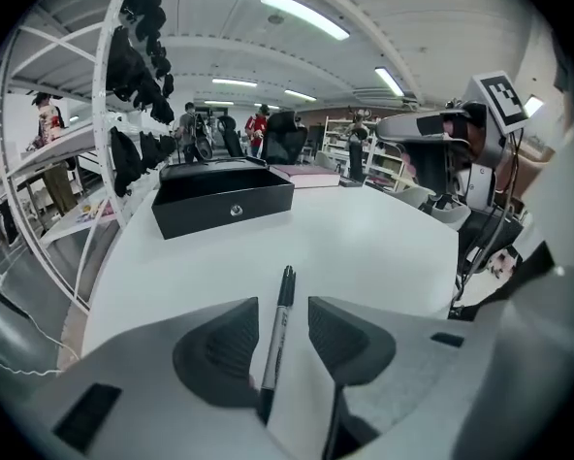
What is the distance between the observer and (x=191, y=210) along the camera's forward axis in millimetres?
185

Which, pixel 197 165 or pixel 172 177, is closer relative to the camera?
pixel 172 177

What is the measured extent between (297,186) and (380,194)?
343mm

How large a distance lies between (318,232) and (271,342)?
0.180 m

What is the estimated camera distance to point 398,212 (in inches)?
14.95

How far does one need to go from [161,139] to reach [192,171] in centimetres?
139.7

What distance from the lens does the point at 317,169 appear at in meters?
0.508

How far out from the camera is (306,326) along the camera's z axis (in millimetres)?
115

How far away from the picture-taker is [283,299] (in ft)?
0.409

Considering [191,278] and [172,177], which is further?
[172,177]

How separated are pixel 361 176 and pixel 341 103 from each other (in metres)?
4.456

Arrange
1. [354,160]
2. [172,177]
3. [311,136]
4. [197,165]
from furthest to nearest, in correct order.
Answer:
[311,136] > [354,160] > [197,165] > [172,177]

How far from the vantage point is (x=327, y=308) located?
0.308 feet

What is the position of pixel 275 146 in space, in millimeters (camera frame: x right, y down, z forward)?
(-93, -729, 1160)

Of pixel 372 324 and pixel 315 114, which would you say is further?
pixel 315 114

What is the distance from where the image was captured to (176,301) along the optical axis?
0.115 m

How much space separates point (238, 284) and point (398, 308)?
0.181m

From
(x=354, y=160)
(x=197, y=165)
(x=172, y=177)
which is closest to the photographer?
(x=172, y=177)

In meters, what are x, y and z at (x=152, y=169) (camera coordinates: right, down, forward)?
(-0.930, -0.421, 0.746)

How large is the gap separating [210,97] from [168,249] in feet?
19.824

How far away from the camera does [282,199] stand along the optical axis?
0.272 m

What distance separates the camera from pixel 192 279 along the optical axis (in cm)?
13.9

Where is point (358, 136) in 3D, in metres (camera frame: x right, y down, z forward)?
(0.833, -1.078, 1.431)
